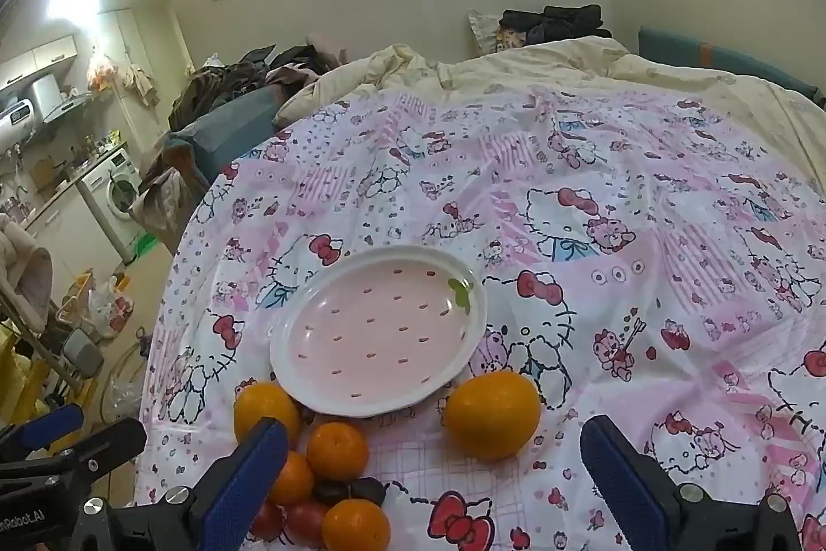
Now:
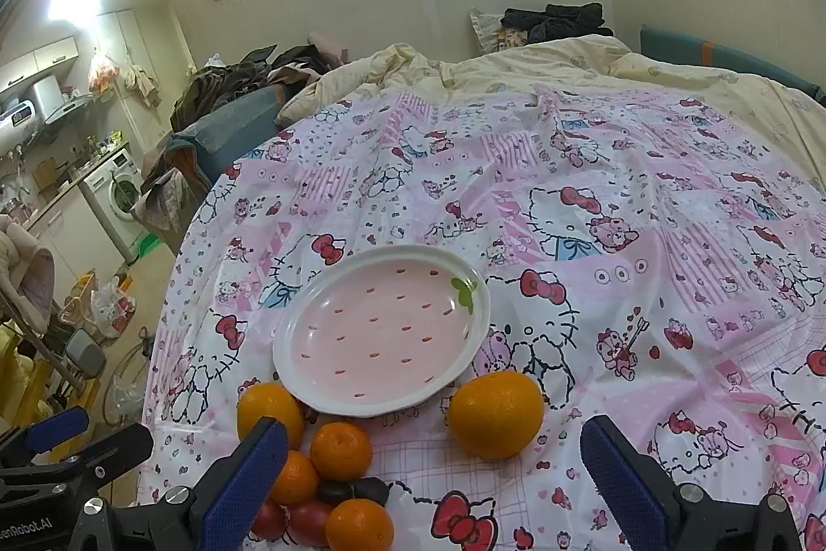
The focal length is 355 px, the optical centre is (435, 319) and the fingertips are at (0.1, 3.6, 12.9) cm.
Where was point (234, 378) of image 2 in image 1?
[231, 377]
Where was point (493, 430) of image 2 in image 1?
[489, 430]
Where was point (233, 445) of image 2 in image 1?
[232, 445]
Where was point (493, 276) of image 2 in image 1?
[490, 277]
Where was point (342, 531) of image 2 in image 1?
[338, 531]
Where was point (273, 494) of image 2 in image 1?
[271, 494]
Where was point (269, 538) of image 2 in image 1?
[266, 538]
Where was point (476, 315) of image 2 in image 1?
[473, 316]
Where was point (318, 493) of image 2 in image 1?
[314, 493]
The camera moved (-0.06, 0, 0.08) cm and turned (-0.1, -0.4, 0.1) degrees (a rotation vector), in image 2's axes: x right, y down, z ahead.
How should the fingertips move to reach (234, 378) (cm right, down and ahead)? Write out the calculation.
Same point in image 1: (231, 377)
Lens distortion: too large to triangulate
Depth by eye: about 29.7 cm
Right of the camera: about -19.3 cm
Down from the camera: about 5.6 cm
Offset = (right, down, depth) - fingertips = (-19.3, 5.6, 29.7) - (0.1, 3.6, 12.9) = (-19.4, 2.0, 16.8) cm
If I closed now, would that point be between the fingertips? no
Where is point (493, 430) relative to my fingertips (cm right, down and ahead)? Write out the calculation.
Same point in image 1: (489, 430)
Lens distortion: small
With the camera's turn undone = (489, 430) rotated by (0.1, 0.4, -0.1) degrees = (492, 429)
Parallax in x = 492 - 493 = -1 px, too small to triangulate
Depth by eye: about 20.5 cm
Right of the camera: about 3.5 cm
Down from the camera: about 6.7 cm
Offset = (right, down, depth) - fingertips = (3.5, 6.7, 20.5) - (0.1, 3.6, 12.9) = (3.4, 3.1, 7.6) cm
If I closed now, would that point be between the fingertips? no
